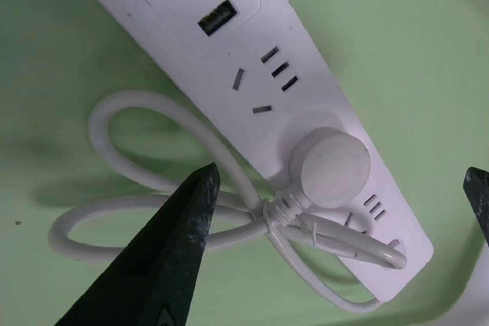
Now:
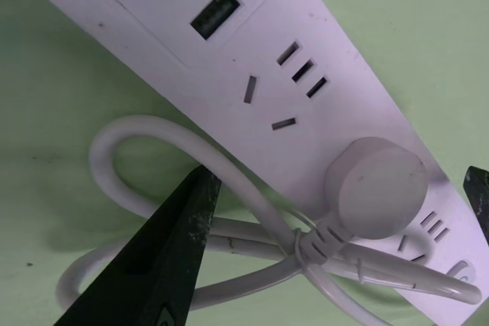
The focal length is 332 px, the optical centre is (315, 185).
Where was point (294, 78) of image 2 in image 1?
[273, 74]
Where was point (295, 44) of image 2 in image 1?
[276, 48]
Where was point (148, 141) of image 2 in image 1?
[141, 114]
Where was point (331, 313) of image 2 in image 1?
[287, 284]
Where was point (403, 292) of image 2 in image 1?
[346, 261]
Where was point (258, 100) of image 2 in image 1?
[243, 88]
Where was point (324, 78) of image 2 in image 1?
[296, 77]
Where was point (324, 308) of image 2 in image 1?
[281, 278]
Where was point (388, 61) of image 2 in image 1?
[344, 68]
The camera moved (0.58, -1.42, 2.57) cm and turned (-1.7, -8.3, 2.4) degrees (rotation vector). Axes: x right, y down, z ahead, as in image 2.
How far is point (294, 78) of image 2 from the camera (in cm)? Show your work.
Match in image 1: (273, 74)
Lens distortion: small
With the camera's turn undone = (273, 74) rotated by (1.7, 8.3, -2.4) degrees = (316, 65)
Disparity in x = 316 − 294 = 22 px
Pixels from centre = 316 − 315 = 1 px
Depth = (focal length × move right − pixels from centre × move ahead) ÷ disparity = (332 × 0.58 − 1 × 2.57) ÷ 22 = (192.56 − 2.57) ÷ 22 = 189.99 ÷ 22 = 8.6 cm
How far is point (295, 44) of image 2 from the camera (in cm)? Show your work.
Match in image 1: (276, 48)
Lens distortion: small
With the camera's turn undone = (276, 48) rotated by (1.7, 8.3, -2.4) degrees = (318, 38)
Disparity in x = 318 − 295 = 23 px
Pixels from centre = 318 − 315 = 3 px
Depth = (focal length × move right − pixels from centre × move ahead) ÷ disparity = (332 × 0.58 − 3 × 2.57) ÷ 23 = (192.56 − 7.71) ÷ 23 = 184.85 ÷ 23 = 8.0 cm
